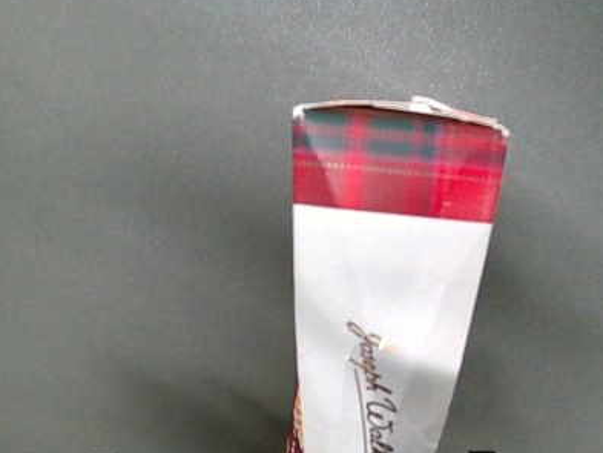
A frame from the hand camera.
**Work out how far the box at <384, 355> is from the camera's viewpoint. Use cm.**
12.0cm

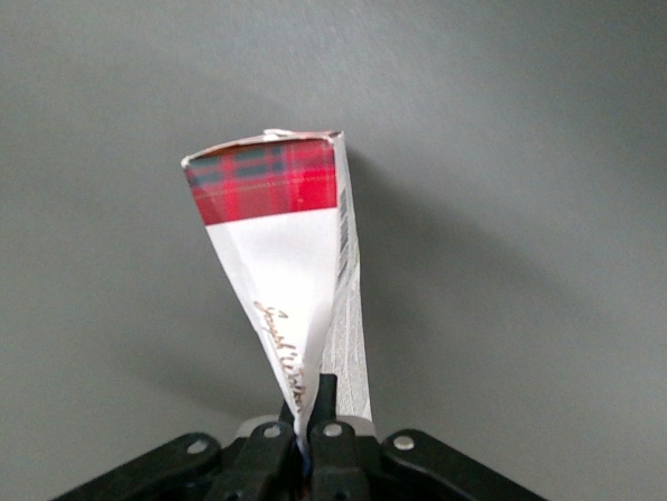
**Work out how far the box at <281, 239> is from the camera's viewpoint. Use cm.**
12.5cm

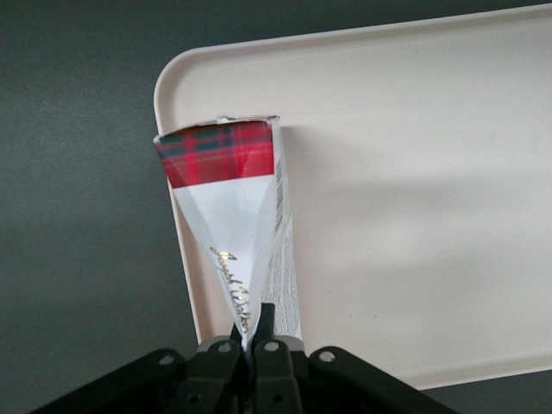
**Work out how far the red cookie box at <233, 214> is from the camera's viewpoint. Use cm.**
12.3cm

